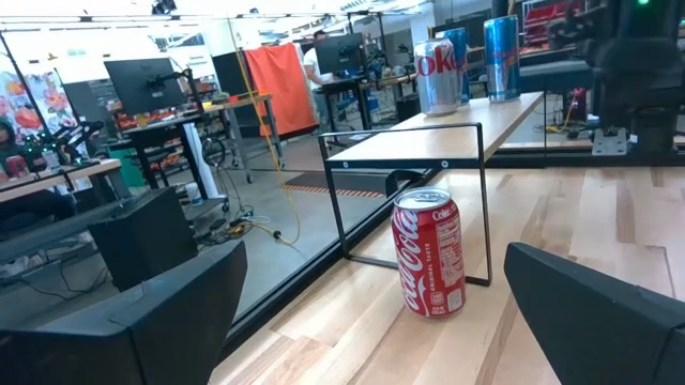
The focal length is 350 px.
- Measure the straight-line distance from point <300, 104> to the cola can seen at <430, 251>. Use feet. Leave out the unit.
= 16
- please estimate depth for point <164, 85>
Use feet. Leave out the unit.
= 10
- which is nearer, point <300, 104> or the cola can seen at <430, 251>
= cola can seen at <430, 251>
